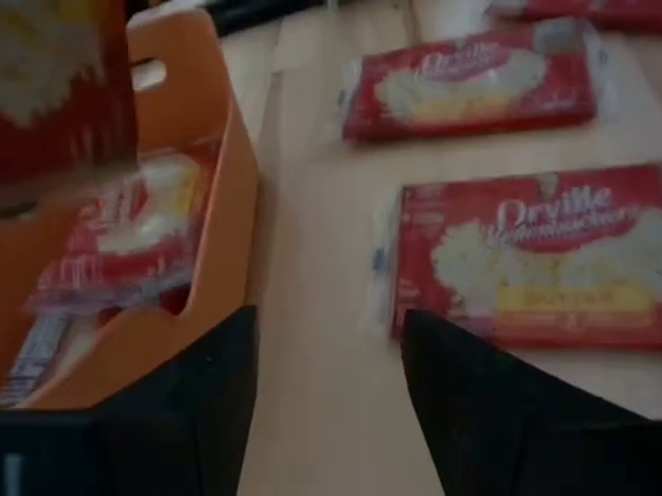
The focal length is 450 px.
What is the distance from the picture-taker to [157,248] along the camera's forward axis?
243 millimetres

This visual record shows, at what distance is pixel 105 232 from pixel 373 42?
30.4 centimetres

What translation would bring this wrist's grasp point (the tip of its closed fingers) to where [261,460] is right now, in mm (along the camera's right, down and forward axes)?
(-36, 84, 105)

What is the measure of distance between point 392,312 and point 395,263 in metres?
0.030

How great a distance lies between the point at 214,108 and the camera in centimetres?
33.5

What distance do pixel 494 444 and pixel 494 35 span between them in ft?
1.155

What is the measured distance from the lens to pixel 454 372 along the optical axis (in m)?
0.080

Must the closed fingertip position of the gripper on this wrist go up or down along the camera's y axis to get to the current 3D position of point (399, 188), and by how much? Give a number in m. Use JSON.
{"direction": "up", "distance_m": 0.060}

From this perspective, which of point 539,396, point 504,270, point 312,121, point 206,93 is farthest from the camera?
point 312,121

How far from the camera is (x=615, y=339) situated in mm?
198

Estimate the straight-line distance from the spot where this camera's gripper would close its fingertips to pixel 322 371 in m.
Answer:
0.135

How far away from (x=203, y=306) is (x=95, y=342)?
63 mm

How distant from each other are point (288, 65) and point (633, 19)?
0.929ft

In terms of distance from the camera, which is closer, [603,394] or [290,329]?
[603,394]

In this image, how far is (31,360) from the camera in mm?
234

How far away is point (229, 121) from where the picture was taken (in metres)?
0.273

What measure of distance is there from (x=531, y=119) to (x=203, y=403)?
0.294m

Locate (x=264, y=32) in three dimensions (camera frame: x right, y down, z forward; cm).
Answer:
(-7.8, -24.9, 51.1)

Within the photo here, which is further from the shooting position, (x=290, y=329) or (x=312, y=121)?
(x=312, y=121)

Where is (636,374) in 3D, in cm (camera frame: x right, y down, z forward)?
(12.9, 5.4, 19.8)

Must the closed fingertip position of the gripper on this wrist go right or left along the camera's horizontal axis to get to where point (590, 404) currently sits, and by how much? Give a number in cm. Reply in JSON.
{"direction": "right", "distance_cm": 3.5}

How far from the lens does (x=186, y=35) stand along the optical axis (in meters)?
0.297

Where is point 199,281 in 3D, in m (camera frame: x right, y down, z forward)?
(-0.059, 0.015, 0.197)

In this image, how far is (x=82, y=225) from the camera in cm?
27.4

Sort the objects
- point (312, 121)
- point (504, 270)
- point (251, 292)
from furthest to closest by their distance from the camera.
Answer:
1. point (312, 121)
2. point (251, 292)
3. point (504, 270)

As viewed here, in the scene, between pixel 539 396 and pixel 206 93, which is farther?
pixel 206 93

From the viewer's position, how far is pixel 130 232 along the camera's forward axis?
257mm
